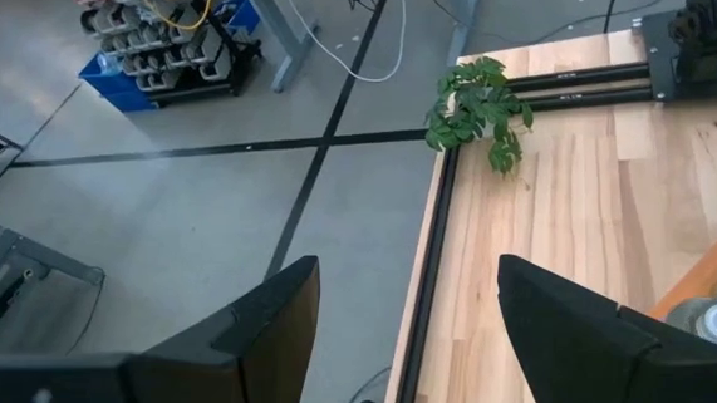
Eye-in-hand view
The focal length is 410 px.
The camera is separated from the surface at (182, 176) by 2626 millimeters.
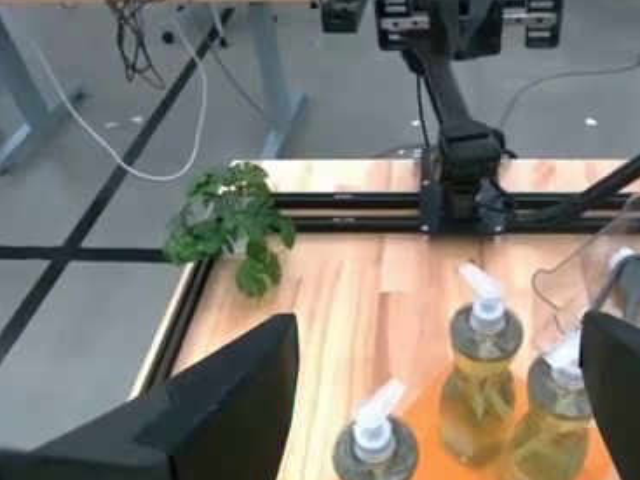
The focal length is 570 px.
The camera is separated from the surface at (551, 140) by 2417 millimeters.
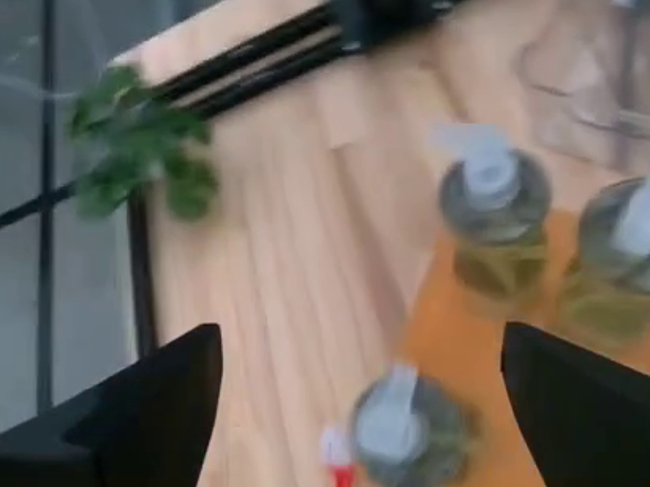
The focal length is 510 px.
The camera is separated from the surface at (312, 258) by 540 millimeters.
